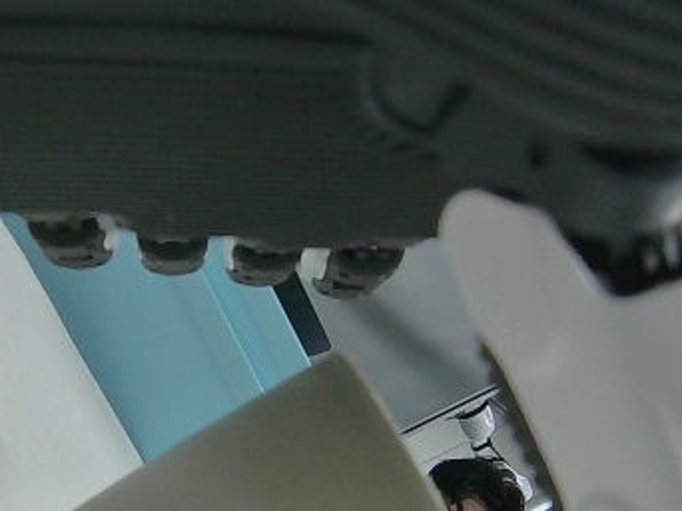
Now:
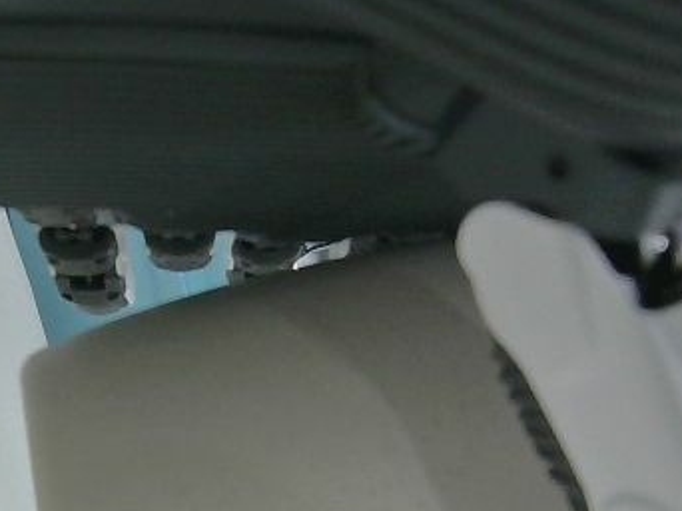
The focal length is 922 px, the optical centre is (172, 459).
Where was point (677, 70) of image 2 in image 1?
on the gripper
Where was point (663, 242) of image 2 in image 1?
on the gripper
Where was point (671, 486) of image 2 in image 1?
moved
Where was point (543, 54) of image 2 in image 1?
on the gripper
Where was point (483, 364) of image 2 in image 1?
out of view
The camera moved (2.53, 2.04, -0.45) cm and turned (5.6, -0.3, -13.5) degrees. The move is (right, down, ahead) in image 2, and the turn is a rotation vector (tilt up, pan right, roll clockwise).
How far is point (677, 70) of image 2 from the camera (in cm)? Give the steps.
In image 1: it moves with the camera, so can't triangulate
Depth by eye ~ 6.0 cm
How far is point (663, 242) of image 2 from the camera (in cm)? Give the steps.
In image 1: it moves with the camera, so can't triangulate
Depth by eye ~ 7.7 cm
